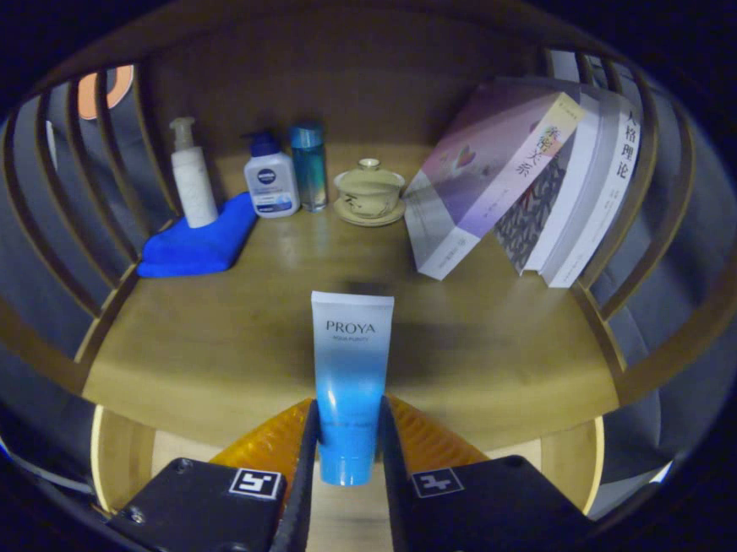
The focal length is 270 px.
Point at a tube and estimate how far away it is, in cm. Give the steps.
Position in the image: (352, 370)
Edges: (315, 387), (384, 392)
Size in pixels = √((384 − 315)² + (392 − 387)²) = 69 px
Physical size ≈ 3.5 cm
Distance = focal length × physical size / size in pixels = 270 × 3.5 / 69 = 13.7 cm
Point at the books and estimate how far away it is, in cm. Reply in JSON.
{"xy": [523, 180], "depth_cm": 15.6}
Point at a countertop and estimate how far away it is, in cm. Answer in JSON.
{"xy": [210, 349], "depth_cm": 20.5}
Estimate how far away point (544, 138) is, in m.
0.12
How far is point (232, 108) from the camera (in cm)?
23.3
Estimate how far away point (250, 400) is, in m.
0.17
